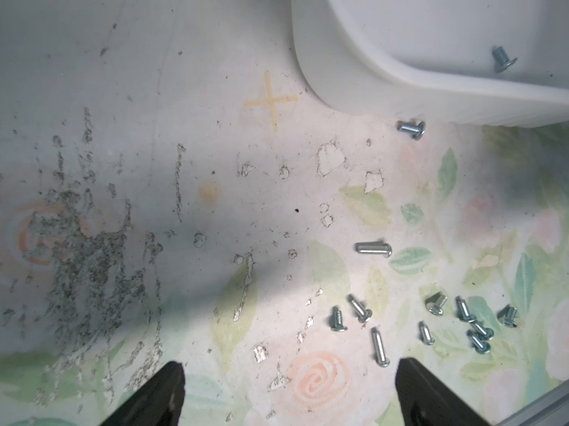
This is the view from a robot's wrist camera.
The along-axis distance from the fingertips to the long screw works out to 5.7 centimeters.
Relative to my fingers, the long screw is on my right.
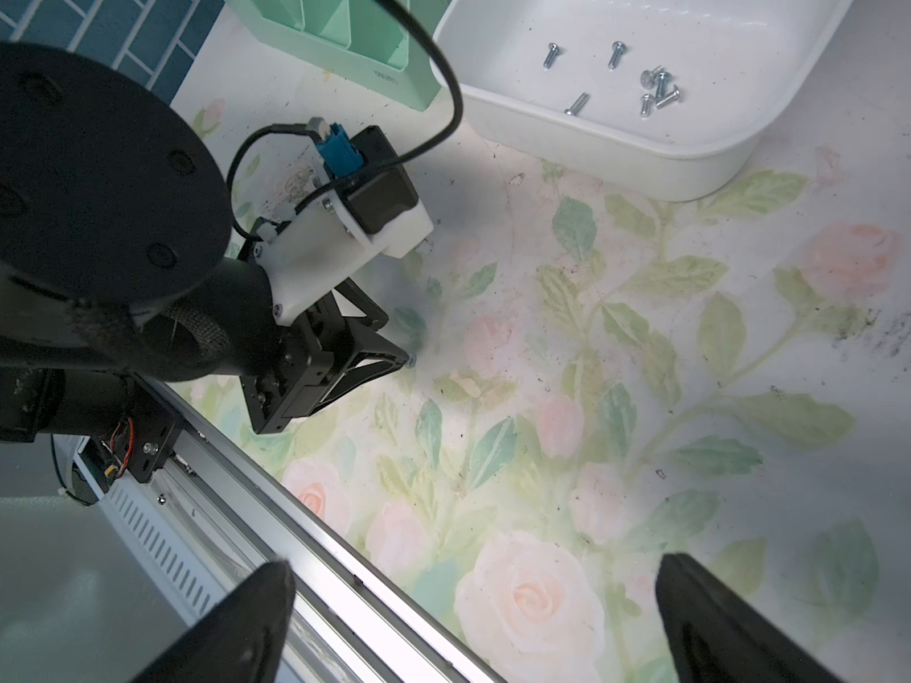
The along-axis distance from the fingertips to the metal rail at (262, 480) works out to 19.7 centimeters.
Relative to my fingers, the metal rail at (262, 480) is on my left.
